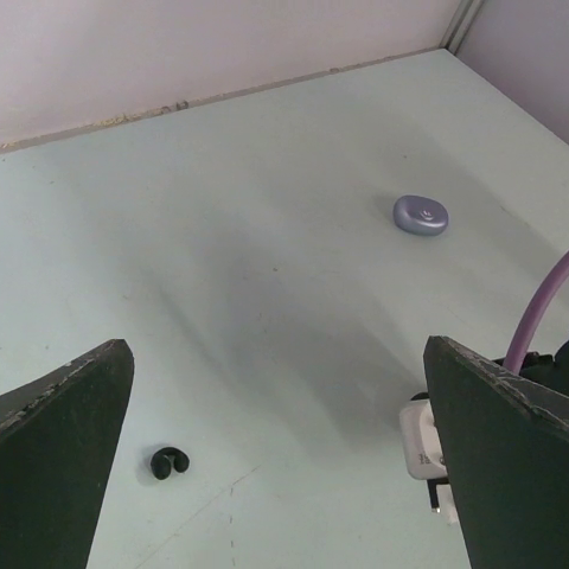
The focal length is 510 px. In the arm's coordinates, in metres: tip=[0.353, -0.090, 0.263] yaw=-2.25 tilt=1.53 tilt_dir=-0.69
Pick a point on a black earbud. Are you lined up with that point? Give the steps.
Black earbud: pixel (168, 461)
Going straight down, the gripper lands at: (200, 536)
Error right in the picture ≈ -0.028 m
Error up in the picture ≈ 0.046 m
Picture right, in the arm's axes = (cos(yaw), sin(yaw)) = (cos(-2.25), sin(-2.25)) = (-0.628, -0.778)
Picture up, in the arm's axes = (-sin(yaw), cos(yaw)) = (0.778, -0.628)
Move = error right × picture right + error up × picture up = -0.028 × (-0.628, -0.778) + 0.046 × (0.778, -0.628) = (0.053, -0.007) m
New position = tip + move = (0.353, -0.090) + (0.053, -0.007) = (0.406, -0.097) m
Distance to move = √(0.053² + (-0.007)²) = 0.053 m
Lined up (within 0.02 m)? 0.053 ≥ 0.02, so no
